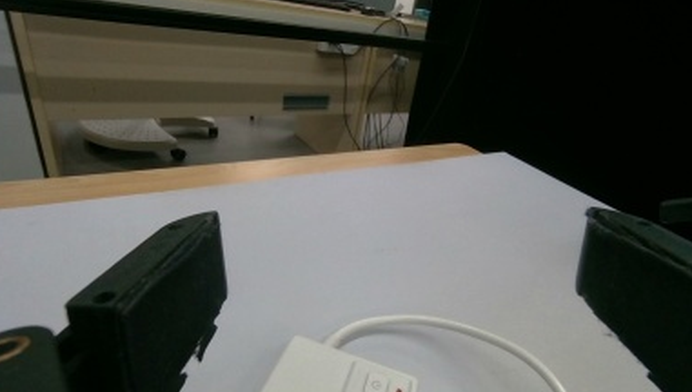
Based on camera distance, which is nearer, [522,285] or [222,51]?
[522,285]

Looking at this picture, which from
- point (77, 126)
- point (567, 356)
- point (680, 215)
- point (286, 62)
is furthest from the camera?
point (77, 126)

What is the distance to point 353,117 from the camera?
1737mm

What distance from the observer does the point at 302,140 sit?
6.825ft

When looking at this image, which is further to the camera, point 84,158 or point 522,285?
point 84,158

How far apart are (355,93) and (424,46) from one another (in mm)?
383

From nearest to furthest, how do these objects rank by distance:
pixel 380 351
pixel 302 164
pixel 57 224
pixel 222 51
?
1. pixel 380 351
2. pixel 57 224
3. pixel 302 164
4. pixel 222 51

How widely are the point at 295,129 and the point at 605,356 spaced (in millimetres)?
1974

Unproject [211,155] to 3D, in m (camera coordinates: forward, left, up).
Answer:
(1.759, 0.593, 0.180)

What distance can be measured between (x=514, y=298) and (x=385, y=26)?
1356 mm

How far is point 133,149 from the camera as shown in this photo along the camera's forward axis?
1.573m

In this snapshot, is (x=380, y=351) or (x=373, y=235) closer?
(x=380, y=351)

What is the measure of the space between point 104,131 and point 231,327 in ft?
5.253

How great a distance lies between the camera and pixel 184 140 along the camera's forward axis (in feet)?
6.034

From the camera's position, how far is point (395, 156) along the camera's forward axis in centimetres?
65.4

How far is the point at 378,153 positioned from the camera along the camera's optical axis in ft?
2.170

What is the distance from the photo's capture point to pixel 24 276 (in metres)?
0.290

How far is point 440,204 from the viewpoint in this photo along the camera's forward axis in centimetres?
50.8

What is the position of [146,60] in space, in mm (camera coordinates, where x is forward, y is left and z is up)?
(1253, 626, 425)

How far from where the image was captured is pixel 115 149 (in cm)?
168.2

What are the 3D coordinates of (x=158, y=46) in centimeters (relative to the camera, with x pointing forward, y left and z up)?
(125.1, 58.5, 47.0)

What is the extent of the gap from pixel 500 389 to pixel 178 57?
1352 mm

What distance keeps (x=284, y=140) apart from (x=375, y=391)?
189.7 centimetres
